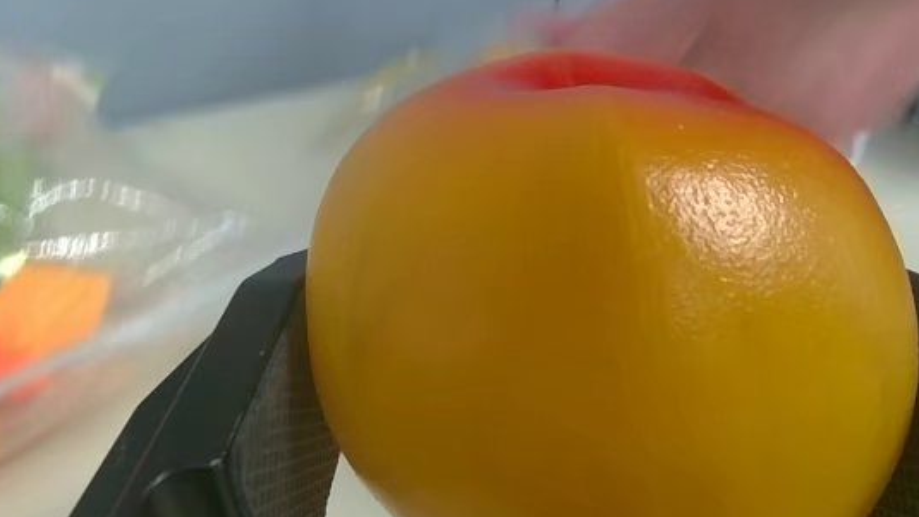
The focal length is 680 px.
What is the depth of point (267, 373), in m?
0.066
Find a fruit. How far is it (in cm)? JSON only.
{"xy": [610, 340], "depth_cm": 5.6}
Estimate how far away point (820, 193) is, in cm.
6.4
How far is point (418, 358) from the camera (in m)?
0.062
